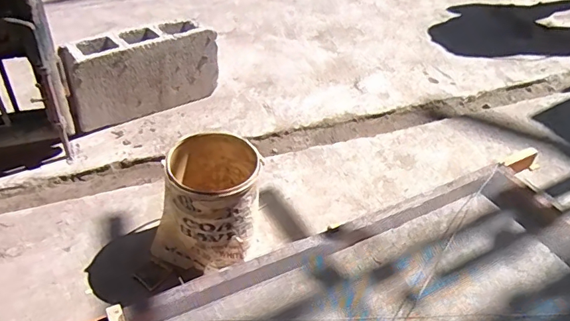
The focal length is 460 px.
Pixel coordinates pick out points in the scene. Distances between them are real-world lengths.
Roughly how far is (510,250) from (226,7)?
138.5cm

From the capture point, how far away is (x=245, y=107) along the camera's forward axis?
1.35m

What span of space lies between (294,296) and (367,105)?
706 millimetres

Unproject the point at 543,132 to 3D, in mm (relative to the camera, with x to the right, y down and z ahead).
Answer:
(721, -74, 1329)

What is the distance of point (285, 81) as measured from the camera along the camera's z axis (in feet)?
4.87

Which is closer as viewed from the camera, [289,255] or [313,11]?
[289,255]

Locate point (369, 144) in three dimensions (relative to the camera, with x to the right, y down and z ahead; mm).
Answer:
(222, -41, 1244)

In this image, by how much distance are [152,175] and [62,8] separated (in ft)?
3.25

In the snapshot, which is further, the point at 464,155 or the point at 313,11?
the point at 313,11

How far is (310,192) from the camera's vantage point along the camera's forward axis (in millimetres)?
1088

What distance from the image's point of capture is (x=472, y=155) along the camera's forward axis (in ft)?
4.00

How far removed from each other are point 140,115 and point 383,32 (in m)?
1.00

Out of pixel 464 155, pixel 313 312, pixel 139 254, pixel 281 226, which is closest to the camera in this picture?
pixel 313 312

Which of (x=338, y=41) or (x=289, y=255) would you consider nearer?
(x=289, y=255)

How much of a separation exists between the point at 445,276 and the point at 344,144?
0.46 m

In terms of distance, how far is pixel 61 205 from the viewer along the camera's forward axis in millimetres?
999

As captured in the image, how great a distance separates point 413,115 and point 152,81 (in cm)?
74.0

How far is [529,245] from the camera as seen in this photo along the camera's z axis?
951 mm

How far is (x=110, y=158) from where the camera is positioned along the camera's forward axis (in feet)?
3.71

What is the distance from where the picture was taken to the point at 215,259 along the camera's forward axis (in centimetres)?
86.2

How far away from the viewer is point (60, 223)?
3.142 feet

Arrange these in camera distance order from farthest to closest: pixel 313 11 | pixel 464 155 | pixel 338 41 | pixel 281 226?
pixel 313 11 > pixel 338 41 > pixel 464 155 > pixel 281 226

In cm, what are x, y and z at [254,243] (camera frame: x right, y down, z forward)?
(-6.4, 17.1, 94.4)
